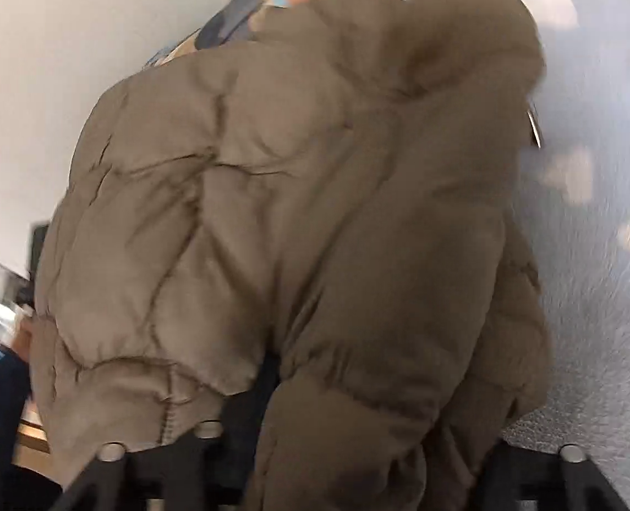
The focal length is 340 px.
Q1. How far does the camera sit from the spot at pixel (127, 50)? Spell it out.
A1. Ninety-four centimetres

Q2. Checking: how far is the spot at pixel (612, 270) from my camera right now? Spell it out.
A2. Nine centimetres

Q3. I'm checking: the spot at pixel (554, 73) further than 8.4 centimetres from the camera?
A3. Yes

